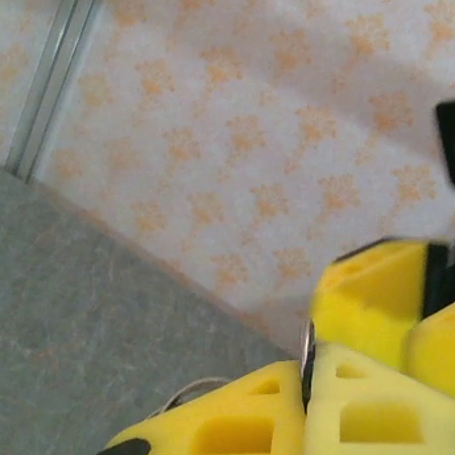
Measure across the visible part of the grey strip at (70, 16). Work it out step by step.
True span ≈ 4.1 cm
Edge pixels: (57, 11), (89, 23)
Span in pixels = √((89 − 57)² + (23 − 11)²) = 34 px
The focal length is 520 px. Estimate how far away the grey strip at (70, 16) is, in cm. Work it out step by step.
Distance = focal length × true span / span in pixels = 520 × 4.1 / 34 = 62.7 cm
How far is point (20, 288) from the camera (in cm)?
56.7
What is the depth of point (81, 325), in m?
0.567
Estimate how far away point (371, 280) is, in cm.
19.6
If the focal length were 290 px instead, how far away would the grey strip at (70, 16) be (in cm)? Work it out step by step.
Distance = focal length × true span / span in pixels = 290 × 4.1 / 34 = 35.0 cm
